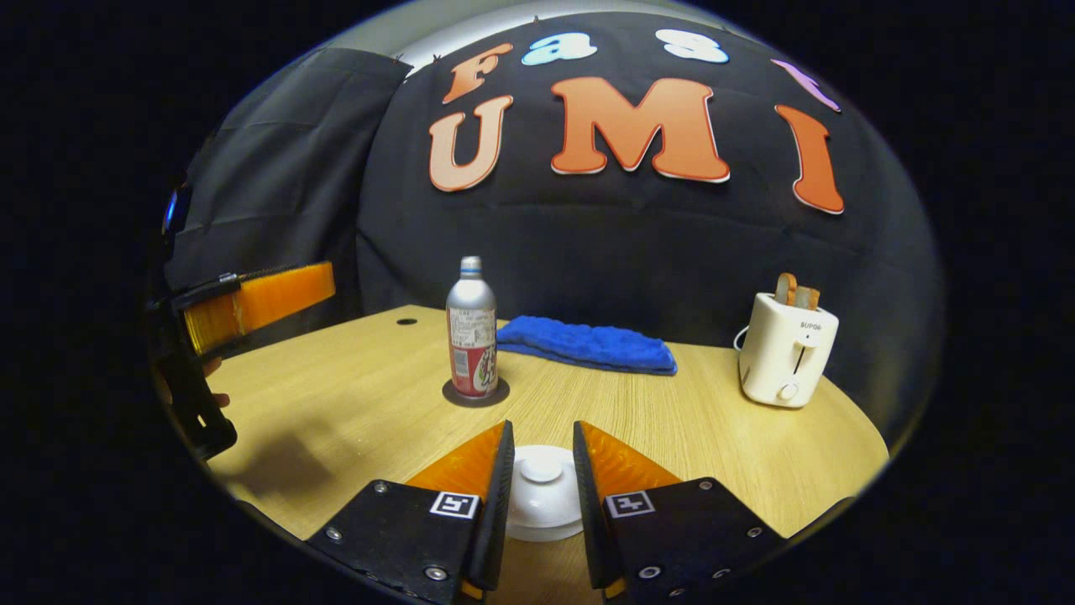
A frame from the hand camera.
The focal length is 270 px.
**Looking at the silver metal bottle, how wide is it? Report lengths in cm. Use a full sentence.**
The true width of the silver metal bottle is 5.8cm.

